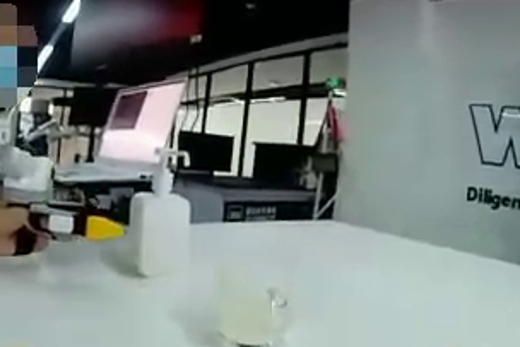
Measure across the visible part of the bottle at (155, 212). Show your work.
True span ≈ 8.9 cm
Edges: (130, 212), (189, 212)
Span in pixels = 189 - 130 = 59 px
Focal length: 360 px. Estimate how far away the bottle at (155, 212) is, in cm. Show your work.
Depth = focal length * true span / span in pixels = 360 * 8.9 / 59 = 54.3 cm
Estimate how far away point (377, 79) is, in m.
2.667
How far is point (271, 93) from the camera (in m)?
4.155
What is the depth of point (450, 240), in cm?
233.1
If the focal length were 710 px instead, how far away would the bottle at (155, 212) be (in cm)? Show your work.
Depth = focal length * true span / span in pixels = 710 * 8.9 / 59 = 107.1 cm
